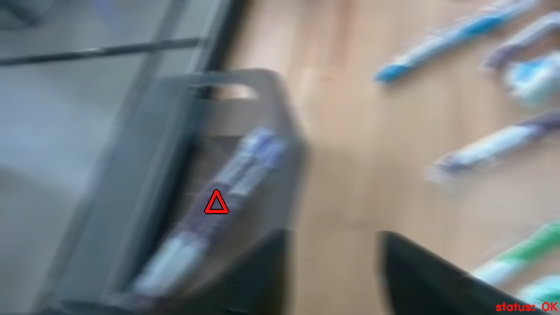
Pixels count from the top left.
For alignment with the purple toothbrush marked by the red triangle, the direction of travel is left.
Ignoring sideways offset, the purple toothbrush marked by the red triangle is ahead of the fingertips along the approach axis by 182 millimeters.
